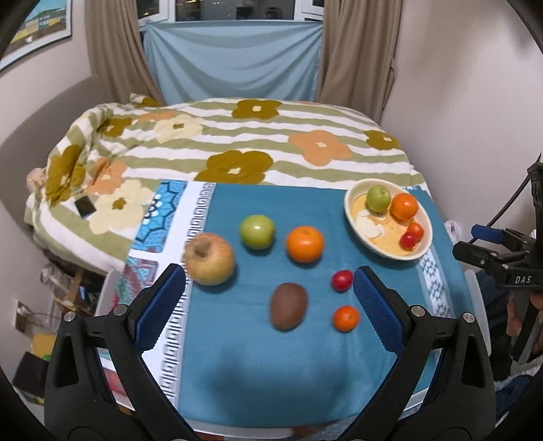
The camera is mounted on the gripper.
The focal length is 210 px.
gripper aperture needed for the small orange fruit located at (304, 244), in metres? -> 0.057m
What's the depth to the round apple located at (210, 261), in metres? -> 0.248m
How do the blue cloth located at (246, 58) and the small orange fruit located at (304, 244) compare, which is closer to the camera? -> the small orange fruit
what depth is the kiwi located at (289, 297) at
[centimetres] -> 24.3cm
